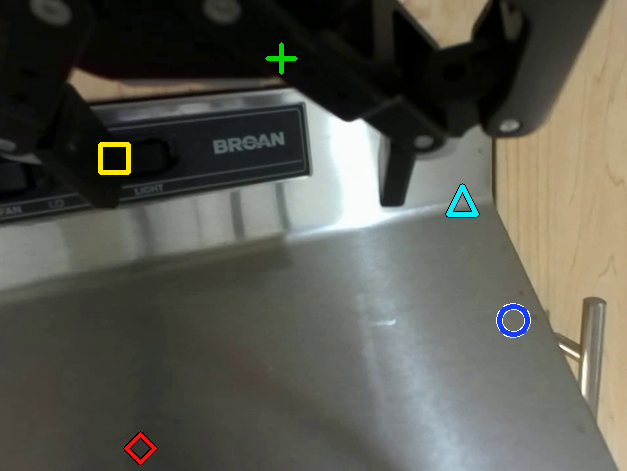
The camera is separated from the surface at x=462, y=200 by 240 mm.
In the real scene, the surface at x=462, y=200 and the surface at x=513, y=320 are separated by 79 mm, point to point.
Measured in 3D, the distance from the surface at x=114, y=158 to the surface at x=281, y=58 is 100 mm.
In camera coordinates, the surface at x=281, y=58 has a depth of 80 mm.
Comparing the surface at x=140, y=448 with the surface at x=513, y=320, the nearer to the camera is the surface at x=140, y=448.
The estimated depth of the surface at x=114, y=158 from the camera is 161 mm.
